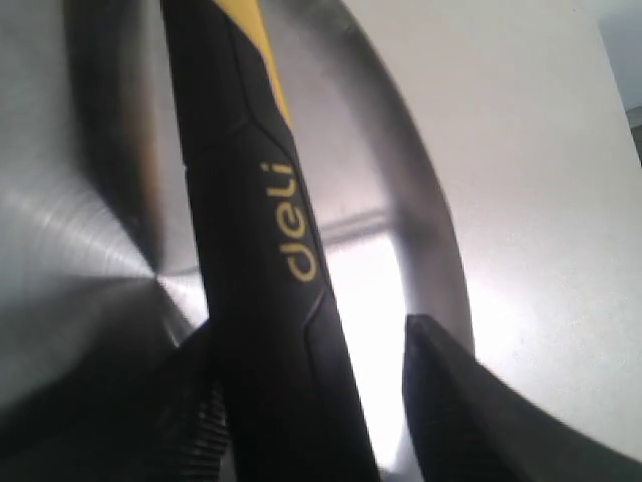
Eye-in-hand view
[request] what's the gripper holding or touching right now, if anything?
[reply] A black and yellow item lies between the fingers with a gap on the right side, so it doesn't look clamped, though I can't tell if the left finger touches it.
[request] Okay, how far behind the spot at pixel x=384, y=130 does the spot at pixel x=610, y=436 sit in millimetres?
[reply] 109
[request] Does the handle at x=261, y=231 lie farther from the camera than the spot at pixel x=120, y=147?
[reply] Nope.
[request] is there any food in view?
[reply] No, there's no food visible.
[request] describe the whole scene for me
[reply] A close-up of a long black and yellow object marked "deli" over a shiny round metal dish or pan. The dish sits on a plain pale surface, and dark gripper fingers show at the bottom of the frame.
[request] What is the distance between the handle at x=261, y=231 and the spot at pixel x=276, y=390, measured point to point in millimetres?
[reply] 29
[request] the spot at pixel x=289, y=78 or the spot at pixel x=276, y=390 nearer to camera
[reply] spot at pixel x=276, y=390
